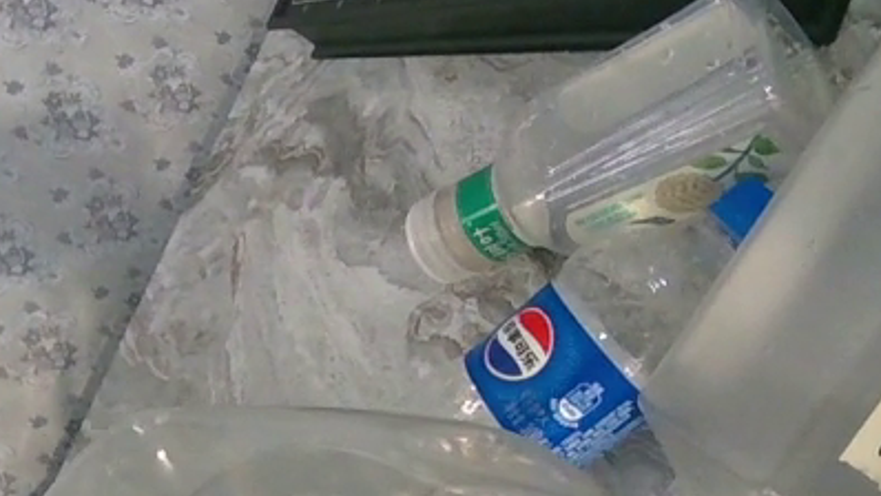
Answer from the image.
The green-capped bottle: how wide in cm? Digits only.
6.2
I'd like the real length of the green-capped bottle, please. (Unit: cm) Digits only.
16.4
